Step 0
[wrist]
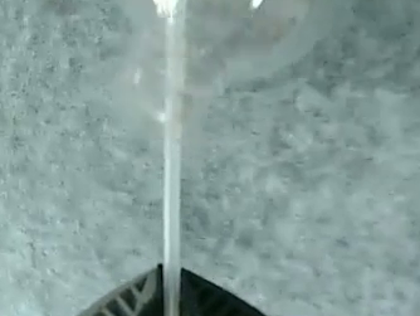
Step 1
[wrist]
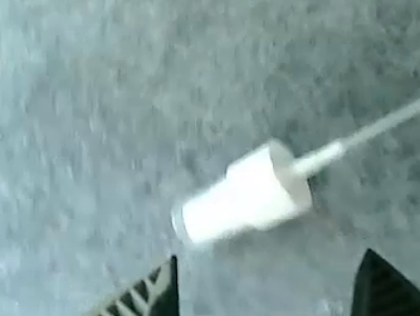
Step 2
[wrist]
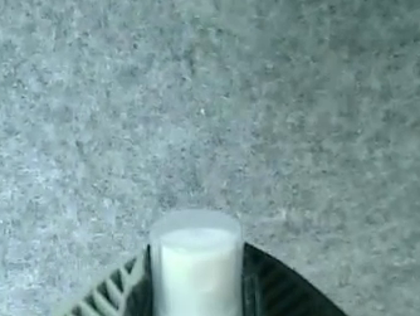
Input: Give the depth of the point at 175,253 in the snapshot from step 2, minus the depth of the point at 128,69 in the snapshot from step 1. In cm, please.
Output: -9.8 centimetres
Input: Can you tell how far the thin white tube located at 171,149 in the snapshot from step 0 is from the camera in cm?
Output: about 21.2 centimetres
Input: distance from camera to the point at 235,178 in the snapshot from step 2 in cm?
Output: about 21.8 centimetres
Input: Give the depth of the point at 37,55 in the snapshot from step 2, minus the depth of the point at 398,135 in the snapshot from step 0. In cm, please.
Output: 4.5 centimetres
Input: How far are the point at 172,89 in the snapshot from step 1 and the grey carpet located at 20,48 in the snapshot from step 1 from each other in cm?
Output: about 6.9 centimetres
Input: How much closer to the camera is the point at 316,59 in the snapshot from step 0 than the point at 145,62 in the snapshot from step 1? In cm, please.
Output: 3.3 centimetres
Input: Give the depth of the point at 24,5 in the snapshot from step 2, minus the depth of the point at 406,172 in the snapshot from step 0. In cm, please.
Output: 4.0 centimetres
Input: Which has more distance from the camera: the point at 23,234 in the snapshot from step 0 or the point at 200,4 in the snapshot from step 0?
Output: the point at 23,234 in the snapshot from step 0
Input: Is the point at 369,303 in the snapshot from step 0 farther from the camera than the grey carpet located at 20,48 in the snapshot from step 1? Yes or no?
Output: no
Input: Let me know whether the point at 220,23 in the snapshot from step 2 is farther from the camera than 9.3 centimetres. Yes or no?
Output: yes
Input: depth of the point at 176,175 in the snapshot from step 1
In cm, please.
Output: about 20.9 centimetres
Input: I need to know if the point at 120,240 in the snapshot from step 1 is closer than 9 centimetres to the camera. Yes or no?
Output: no
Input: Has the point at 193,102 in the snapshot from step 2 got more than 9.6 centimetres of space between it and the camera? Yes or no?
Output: yes
